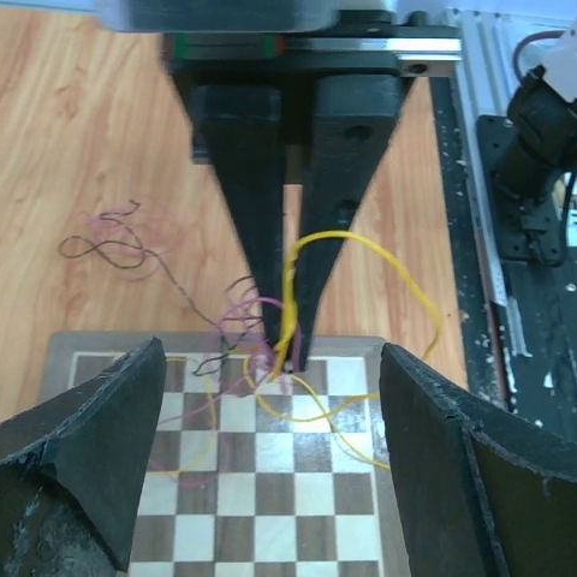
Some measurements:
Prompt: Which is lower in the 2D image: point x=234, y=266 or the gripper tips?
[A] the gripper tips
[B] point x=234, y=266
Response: [A] the gripper tips

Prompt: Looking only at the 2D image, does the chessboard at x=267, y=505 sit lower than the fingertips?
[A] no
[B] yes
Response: [B] yes

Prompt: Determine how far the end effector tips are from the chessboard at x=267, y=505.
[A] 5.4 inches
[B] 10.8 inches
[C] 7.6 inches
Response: [B] 10.8 inches

